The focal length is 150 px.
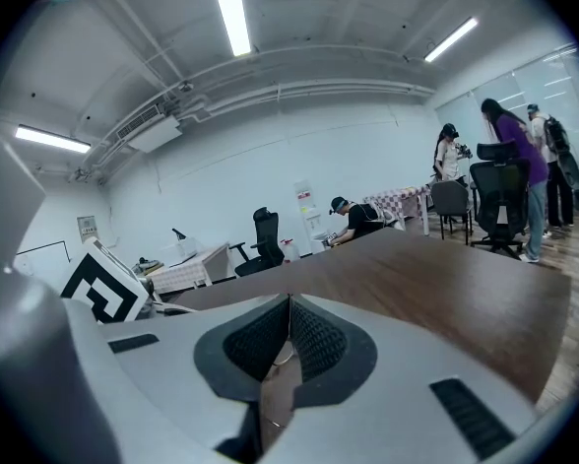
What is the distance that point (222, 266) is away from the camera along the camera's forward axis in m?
2.408

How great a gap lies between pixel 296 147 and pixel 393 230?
217.8 centimetres

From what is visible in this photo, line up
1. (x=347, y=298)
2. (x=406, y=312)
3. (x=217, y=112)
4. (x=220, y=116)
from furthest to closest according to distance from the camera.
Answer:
(x=220, y=116)
(x=217, y=112)
(x=347, y=298)
(x=406, y=312)

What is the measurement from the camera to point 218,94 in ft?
5.528

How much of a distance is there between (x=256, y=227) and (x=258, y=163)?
1.077m

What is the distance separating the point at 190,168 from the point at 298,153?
193.6 cm

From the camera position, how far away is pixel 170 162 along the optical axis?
219.2cm

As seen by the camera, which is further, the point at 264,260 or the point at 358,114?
the point at 358,114

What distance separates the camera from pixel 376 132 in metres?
2.270

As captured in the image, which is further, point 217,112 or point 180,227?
point 180,227

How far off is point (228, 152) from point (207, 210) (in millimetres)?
1062

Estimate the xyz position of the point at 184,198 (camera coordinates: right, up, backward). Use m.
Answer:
(-1.877, 0.578, -2.309)

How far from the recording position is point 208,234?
241.0cm

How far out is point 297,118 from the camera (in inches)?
86.52

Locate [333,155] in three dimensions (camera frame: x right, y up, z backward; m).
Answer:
(0.753, 1.317, -2.310)

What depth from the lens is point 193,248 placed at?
195.5cm

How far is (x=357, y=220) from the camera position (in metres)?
1.632

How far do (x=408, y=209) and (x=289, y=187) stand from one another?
2021mm

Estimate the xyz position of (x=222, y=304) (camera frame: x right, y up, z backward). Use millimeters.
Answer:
(-262, -286, -526)

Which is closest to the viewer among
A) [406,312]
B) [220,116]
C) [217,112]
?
[406,312]

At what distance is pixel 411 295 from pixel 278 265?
158.6cm

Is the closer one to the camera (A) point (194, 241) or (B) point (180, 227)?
(A) point (194, 241)

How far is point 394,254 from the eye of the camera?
472 mm
